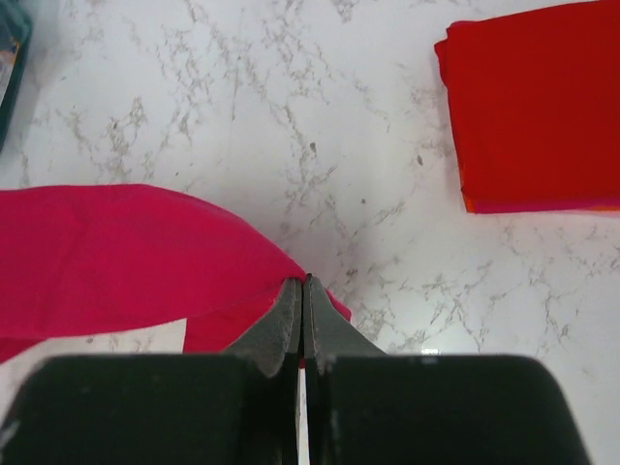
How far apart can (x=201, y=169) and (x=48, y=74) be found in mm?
340

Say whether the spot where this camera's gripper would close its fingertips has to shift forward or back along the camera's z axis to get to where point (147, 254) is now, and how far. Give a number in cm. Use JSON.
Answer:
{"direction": "forward", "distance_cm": 8.0}

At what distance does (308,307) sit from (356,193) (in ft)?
1.132

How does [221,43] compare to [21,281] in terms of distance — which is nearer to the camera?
[21,281]

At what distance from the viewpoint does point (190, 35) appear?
55.5 cm

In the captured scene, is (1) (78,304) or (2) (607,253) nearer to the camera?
(1) (78,304)

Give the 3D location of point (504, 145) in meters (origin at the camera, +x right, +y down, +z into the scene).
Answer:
(0.182, -0.081, 0.349)

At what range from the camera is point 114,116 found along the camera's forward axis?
1.799 feet

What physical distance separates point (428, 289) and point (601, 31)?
0.972ft

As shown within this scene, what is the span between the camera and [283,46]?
1.692 feet

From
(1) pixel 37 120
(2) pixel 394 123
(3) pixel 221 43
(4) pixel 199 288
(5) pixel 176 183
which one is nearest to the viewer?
(4) pixel 199 288

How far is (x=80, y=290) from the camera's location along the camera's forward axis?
0.723 feet

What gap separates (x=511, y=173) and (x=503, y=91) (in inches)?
3.47

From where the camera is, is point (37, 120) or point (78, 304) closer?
point (78, 304)

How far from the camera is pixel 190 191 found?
19.36 inches

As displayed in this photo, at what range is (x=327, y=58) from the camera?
496mm

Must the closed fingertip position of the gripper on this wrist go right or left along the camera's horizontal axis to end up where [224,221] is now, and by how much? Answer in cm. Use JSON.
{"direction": "left", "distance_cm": 4.8}

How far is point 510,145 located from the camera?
34.8 centimetres

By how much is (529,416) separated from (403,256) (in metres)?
0.394

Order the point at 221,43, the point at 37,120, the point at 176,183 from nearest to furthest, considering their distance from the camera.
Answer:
the point at 176,183
the point at 221,43
the point at 37,120

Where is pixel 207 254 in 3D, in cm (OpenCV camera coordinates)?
(-5.8, 1.2, 21.9)

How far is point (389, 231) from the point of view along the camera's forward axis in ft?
1.394

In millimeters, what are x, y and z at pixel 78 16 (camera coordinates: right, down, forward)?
(-377, -356, 615)

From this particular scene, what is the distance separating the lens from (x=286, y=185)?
46.5cm

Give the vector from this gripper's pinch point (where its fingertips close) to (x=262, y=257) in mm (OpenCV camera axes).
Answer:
(-23, -8, 55)

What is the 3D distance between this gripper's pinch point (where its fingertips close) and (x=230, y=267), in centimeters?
7.5

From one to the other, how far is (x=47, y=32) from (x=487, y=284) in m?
0.765
